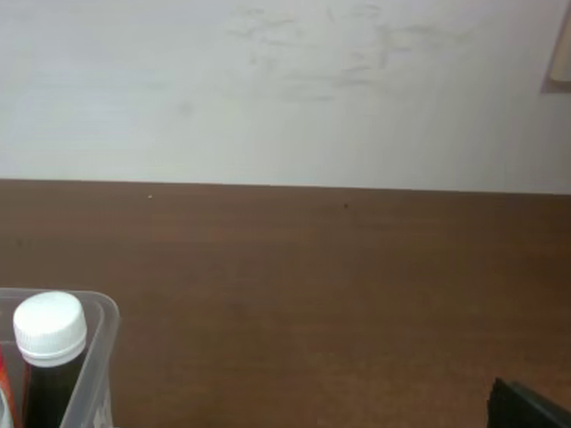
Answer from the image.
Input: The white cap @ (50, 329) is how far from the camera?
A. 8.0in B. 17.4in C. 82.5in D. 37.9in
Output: A
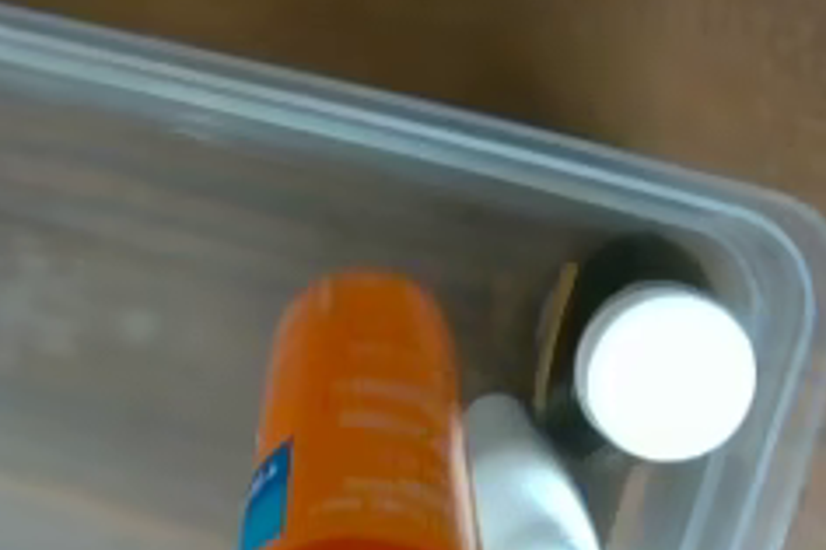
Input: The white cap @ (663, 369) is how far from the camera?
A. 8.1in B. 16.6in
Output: A
